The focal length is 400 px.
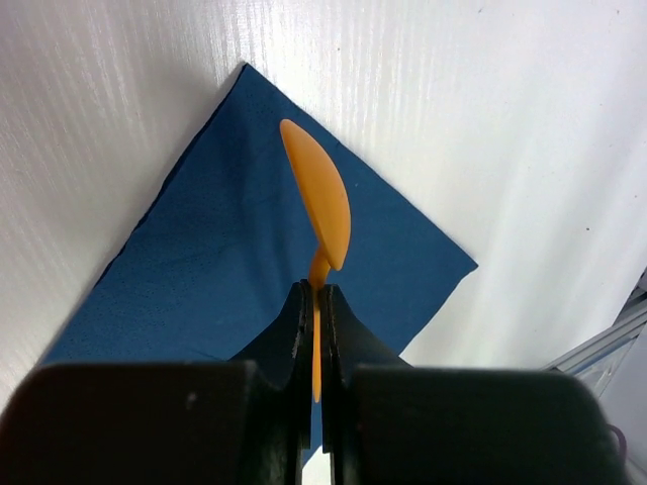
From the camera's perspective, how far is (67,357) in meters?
0.157

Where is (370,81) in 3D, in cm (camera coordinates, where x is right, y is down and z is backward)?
(1.9, -6.6, -16.1)

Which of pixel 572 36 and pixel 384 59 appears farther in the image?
pixel 572 36

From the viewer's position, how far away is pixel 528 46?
192mm

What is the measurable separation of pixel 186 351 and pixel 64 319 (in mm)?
54

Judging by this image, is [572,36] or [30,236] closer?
[30,236]

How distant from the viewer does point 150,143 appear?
133 millimetres

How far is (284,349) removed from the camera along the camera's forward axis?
0.084 meters

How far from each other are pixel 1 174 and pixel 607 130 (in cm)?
32.8

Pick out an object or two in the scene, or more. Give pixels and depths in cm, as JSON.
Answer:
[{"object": "napkin", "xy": [202, 263], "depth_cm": 16.5}, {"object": "spoon", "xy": [318, 207], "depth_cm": 11.9}]

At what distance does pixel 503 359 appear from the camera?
1.264ft

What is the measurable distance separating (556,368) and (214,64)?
1.717 ft

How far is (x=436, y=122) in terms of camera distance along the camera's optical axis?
18.9cm

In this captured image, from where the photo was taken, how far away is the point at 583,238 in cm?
33.4

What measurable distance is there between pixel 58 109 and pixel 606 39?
0.266 m

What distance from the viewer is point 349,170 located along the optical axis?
17.7cm

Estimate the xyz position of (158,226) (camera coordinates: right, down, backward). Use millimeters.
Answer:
(-62, -7, -147)

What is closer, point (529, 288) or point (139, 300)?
point (139, 300)
